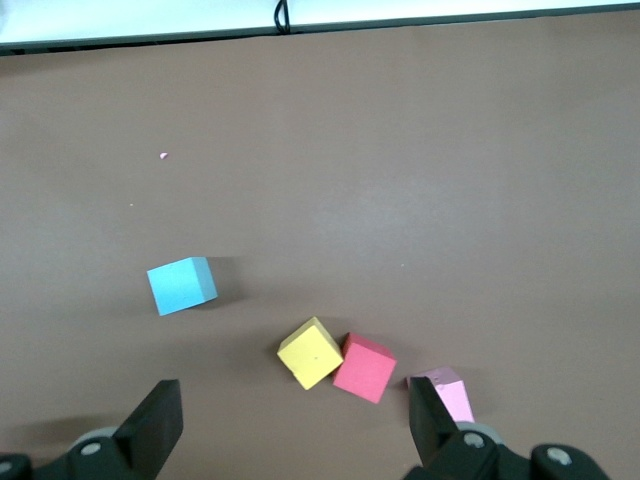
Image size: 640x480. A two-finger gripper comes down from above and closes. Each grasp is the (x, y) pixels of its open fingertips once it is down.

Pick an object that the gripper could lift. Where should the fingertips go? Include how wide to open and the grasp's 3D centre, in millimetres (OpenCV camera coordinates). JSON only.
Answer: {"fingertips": [[328, 382], [350, 329]], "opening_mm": 74, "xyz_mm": [22, 149, 502]}

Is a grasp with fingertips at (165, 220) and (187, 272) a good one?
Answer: No

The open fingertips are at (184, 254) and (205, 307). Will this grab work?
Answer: Yes

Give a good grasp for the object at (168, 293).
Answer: [[175, 251], [194, 317]]

